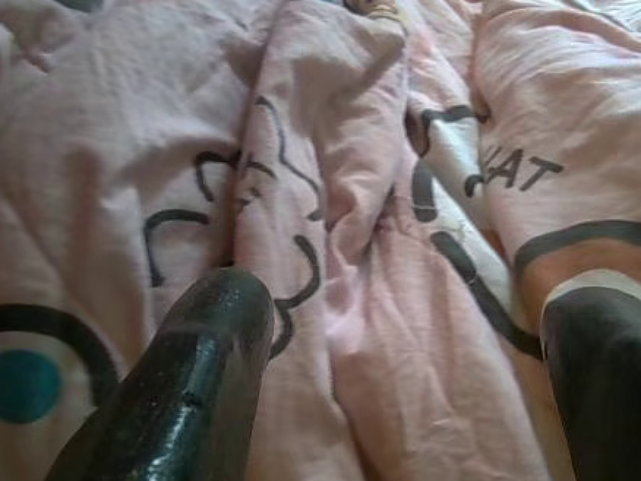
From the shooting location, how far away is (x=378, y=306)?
9.47 inches

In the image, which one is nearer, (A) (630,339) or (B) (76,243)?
(A) (630,339)

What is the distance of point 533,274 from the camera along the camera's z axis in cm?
24.2

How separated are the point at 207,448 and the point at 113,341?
167mm

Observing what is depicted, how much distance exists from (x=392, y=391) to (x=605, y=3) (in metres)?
0.390

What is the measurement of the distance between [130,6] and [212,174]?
0.083 meters

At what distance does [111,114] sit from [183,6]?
3.07 inches

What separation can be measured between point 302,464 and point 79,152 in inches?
5.48

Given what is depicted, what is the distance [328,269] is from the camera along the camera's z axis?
249 mm

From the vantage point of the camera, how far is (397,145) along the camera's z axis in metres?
0.302

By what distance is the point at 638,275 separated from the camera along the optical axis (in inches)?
8.60

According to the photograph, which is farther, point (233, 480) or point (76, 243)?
point (76, 243)

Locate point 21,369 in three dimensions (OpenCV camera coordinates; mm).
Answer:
(-106, 46, 213)

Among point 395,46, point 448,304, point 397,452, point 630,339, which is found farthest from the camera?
point 395,46

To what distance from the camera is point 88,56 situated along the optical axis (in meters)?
0.244

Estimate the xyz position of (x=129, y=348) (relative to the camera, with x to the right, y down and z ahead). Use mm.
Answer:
(-70, 40, 218)

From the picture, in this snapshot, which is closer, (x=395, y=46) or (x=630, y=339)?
(x=630, y=339)

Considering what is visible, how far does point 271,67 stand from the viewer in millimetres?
277

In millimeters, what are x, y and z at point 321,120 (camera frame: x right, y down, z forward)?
(0, -57, 286)

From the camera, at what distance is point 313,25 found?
29.8 centimetres

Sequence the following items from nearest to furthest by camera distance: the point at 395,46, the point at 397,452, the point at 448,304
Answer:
the point at 397,452, the point at 448,304, the point at 395,46

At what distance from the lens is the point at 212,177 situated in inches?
10.11

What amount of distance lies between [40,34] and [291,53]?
0.104 meters
